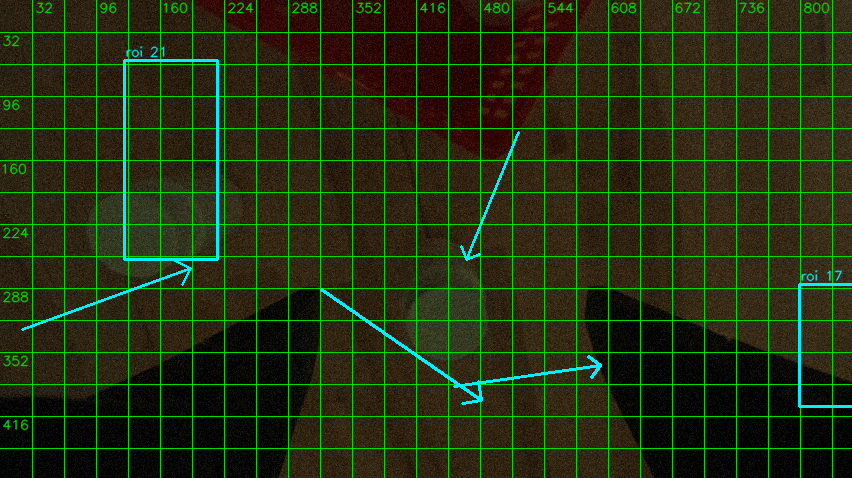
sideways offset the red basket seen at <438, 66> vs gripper Left 0.003 m.
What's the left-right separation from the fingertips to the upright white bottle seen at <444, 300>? Left 0.002 m.
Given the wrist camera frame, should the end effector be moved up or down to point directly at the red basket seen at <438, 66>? Up.
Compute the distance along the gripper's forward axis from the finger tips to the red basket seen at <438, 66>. 0.145 m.
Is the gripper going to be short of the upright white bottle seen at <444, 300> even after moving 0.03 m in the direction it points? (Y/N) Y.
